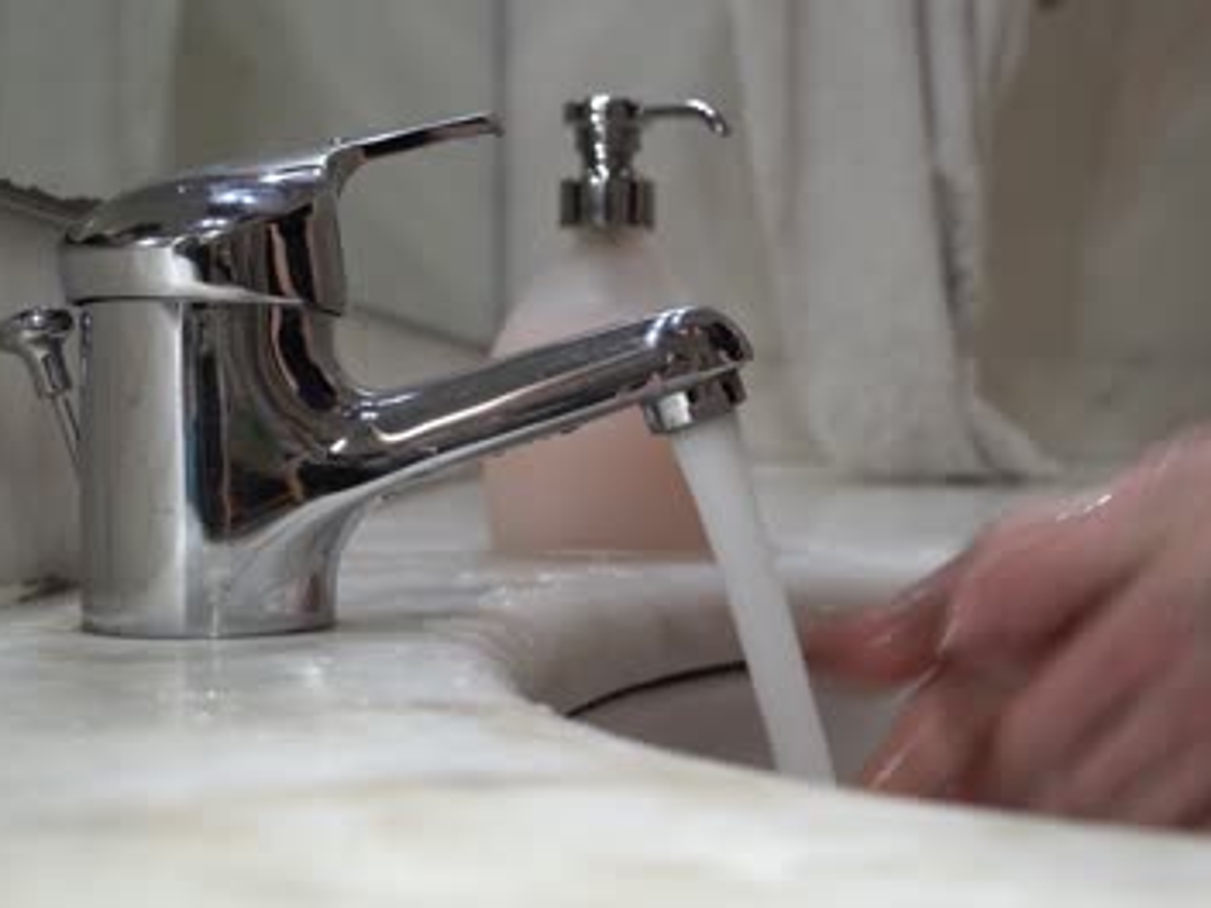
deeper object, the spot at pixel 104,84 vs the chrome faucet: the spot at pixel 104,84
foreground pick, the spot at pixel 87,132 vs the faucet base at pixel 215,610: the faucet base at pixel 215,610
excess range of the spot at pixel 631,448 relative to the spot at pixel 218,287: 0.252m
line length the faucet base at pixel 215,610 to the spot at pixel 218,287: 0.074m
